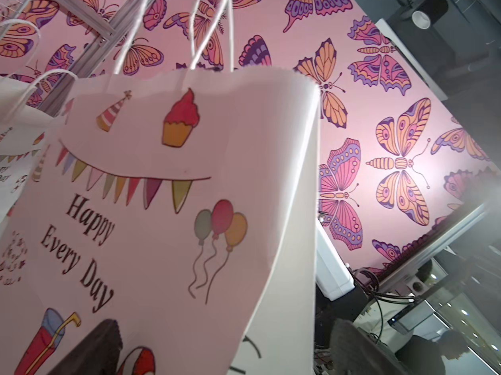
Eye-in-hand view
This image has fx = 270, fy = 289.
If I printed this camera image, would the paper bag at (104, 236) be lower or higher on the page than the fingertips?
The paper bag at (104, 236) is higher in the camera image.
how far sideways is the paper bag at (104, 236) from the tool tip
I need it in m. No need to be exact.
0.06 meters left to line up with the paper bag at (104, 236).
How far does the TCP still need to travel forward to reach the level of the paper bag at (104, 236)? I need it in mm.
Estimated 37 millimeters.
